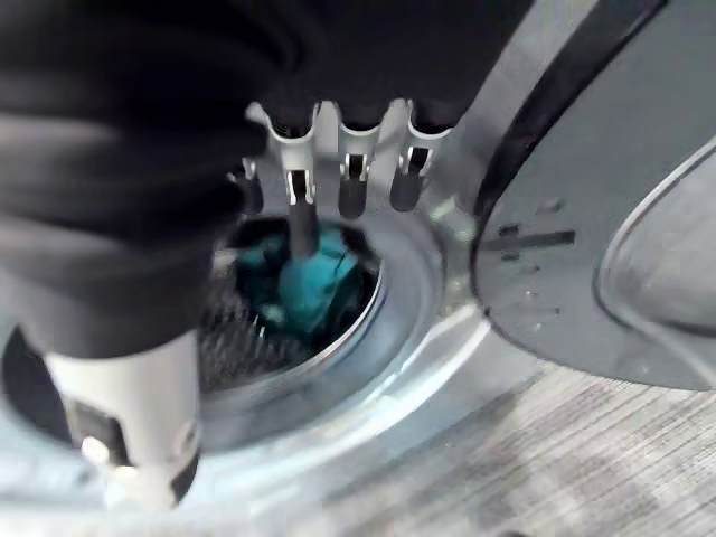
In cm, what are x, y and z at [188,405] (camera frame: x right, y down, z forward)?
(-4.2, 3.0, 9.0)

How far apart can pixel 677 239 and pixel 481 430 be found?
11.73 inches

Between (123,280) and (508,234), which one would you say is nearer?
(123,280)

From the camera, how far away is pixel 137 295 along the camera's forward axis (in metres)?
0.063

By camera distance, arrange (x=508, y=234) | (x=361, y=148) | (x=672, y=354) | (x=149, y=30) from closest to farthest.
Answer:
(x=149, y=30), (x=361, y=148), (x=508, y=234), (x=672, y=354)

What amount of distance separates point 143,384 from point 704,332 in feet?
1.099

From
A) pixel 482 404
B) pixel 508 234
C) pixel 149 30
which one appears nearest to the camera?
pixel 149 30

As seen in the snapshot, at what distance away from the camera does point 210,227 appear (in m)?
0.066

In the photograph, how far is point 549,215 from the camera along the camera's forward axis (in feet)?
0.581

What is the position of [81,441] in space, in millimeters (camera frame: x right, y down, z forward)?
(-66, 38, 86)

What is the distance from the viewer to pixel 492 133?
16.4 cm

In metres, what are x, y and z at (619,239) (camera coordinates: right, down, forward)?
(0.144, -0.026, 0.188)

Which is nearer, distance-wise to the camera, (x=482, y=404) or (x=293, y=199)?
(x=293, y=199)

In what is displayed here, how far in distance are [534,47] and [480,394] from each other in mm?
354

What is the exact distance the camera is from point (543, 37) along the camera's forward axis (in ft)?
0.438

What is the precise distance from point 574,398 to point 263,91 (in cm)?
43.7

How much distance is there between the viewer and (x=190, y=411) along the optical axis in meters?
0.093

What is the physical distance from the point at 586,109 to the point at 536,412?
0.346 meters

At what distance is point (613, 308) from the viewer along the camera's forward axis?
23.2cm

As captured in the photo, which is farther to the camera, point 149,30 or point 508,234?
point 508,234

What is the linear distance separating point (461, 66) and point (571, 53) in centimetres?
9.4

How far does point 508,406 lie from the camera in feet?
1.323

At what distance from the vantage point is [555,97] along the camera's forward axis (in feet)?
0.451
